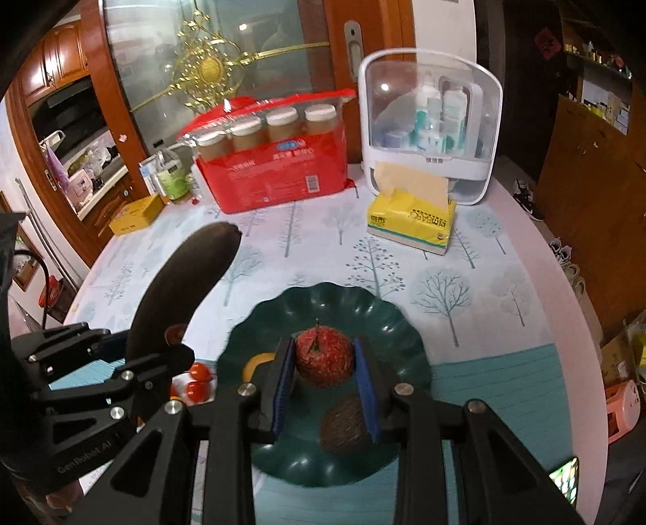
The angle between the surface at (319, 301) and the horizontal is 31 deg.
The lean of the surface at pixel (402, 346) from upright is 63 deg.
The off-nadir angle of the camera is 43 deg.
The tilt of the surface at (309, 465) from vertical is 64 deg.
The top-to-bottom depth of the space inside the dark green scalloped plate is 0.020 metres.
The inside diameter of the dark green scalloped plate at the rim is 0.220 metres.
